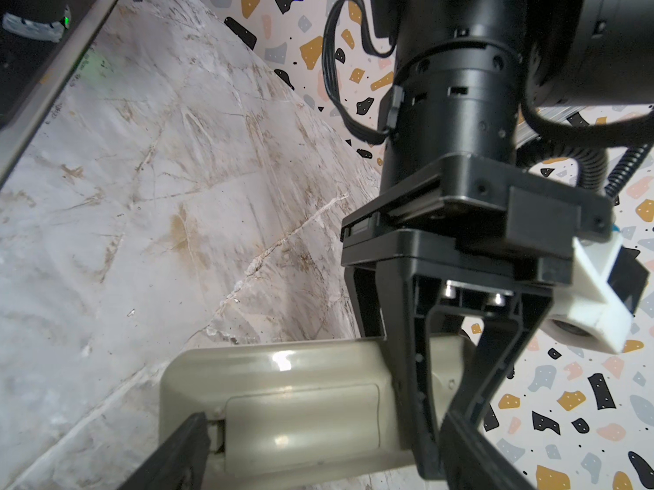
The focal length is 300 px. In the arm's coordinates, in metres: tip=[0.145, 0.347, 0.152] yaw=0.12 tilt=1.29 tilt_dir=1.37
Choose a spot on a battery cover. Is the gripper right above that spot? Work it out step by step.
Battery cover: at (304, 422)
Spot straight below the gripper: (295, 433)
Offset right in the picture ≈ 0.002 m
Offset up in the picture ≈ 0.003 m
Picture right, in the arm's axes = (cos(yaw), sin(yaw)) = (cos(0.12), sin(0.12)) = (0.993, 0.120)
Picture up, in the arm's axes = (-sin(yaw), cos(yaw)) = (-0.120, 0.993)
Move = offset right * picture right + offset up * picture up = 0.002 * (0.993, 0.120) + 0.003 * (-0.120, 0.993) = (0.002, 0.003) m
New position = tip + move = (0.145, 0.347) + (0.002, 0.003) = (0.147, 0.350) m
Length of the move = sqrt(0.002^2 + 0.003^2) = 0.004 m
Lined up (within 0.02 m)? 0.004 < 0.02, so yes
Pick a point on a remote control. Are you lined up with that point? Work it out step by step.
Remote control: at (299, 363)
Spot straight below the gripper: (295, 433)
Offset right in the picture ≈ -0.004 m
Offset up in the picture ≈ 0.020 m
Picture right, in the arm's axes = (cos(yaw), sin(yaw)) = (cos(0.12), sin(0.12)) = (0.993, 0.120)
Picture up, in the arm's axes = (-sin(yaw), cos(yaw)) = (-0.120, 0.993)
Move = offset right * picture right + offset up * picture up = -0.004 * (0.993, 0.120) + 0.020 * (-0.120, 0.993) = (-0.006, 0.019) m
New position = tip + move = (0.145, 0.347) + (-0.006, 0.019) = (0.139, 0.366) m
Length of the move = sqrt((-0.006)^2 + 0.019^2) = 0.01992 m
Lined up (within 0.02 m)? 0.01992 < 0.02, so yes
